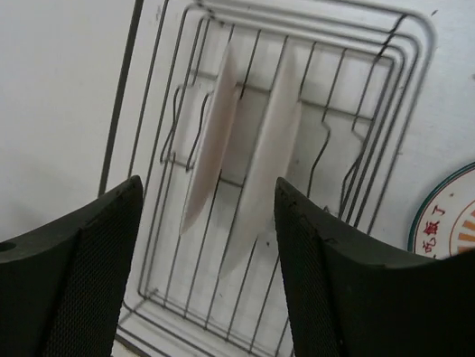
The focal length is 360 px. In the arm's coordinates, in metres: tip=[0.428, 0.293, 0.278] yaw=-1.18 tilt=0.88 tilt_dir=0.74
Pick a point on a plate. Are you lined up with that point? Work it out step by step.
Plate: pixel (463, 216)
Spot straight below the gripper: (273, 158)
Gap right in the picture ≈ 0.152 m
Gap up in the picture ≈ -0.065 m
Picture right, in the arm's axes = (cos(yaw), sin(yaw)) = (cos(-1.18), sin(-1.18)) = (0.381, -0.925)
Picture up, in the arm's axes = (-sin(yaw), cos(yaw)) = (0.925, 0.381)
Move = gap right · picture right + gap up · picture up = 0.152 · (0.381, -0.925) + (-0.065) · (0.925, 0.381) = (-0.002, -0.165) m
Target = tip + move = (0.428, 0.293) + (-0.002, -0.165) = (0.426, 0.128) m
Distance to move = √((-0.002)² + (-0.165)²) = 0.165 m
Lined up (within 0.02 m)? 0.165 ≥ 0.02, so no
